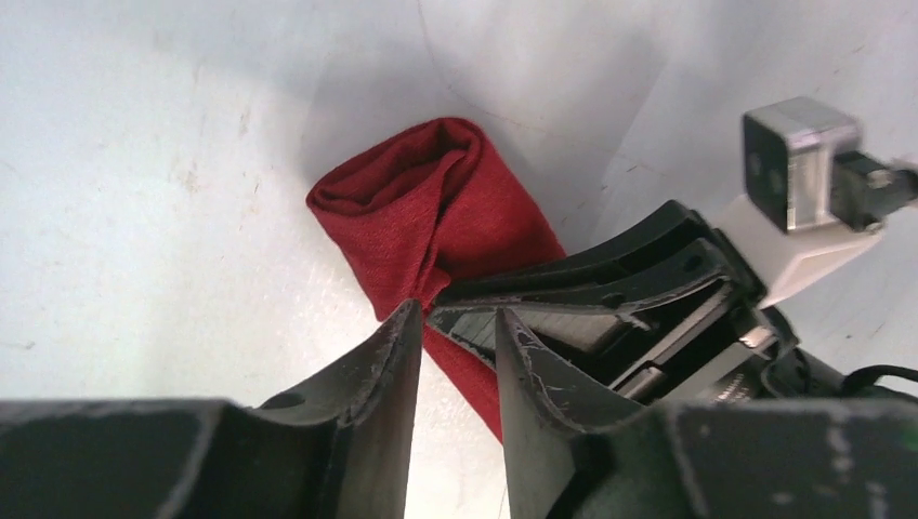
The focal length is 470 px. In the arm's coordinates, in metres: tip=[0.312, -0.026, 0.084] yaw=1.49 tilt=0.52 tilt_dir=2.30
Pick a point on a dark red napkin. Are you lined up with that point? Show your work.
Dark red napkin: pixel (431, 218)
Where the gripper would land: (416, 255)
Error right in the picture ≈ 0.008 m
Error up in the picture ≈ 0.015 m
Picture right, in the arm's axes = (cos(yaw), sin(yaw)) = (cos(1.49), sin(1.49)) = (0.081, 0.997)
Picture up, in the arm's axes = (-sin(yaw), cos(yaw)) = (-0.997, 0.081)
Move = error right × picture right + error up × picture up = 0.008 × (0.081, 0.997) + 0.015 × (-0.997, 0.081) = (-0.014, 0.009) m
Goal = tip + move = (0.312, -0.026) + (-0.014, 0.009) = (0.298, -0.017) m
Length of the move = √((-0.014)² + 0.009²) = 0.017 m
Lined up (within 0.02 m)? 0.017 < 0.02, so yes
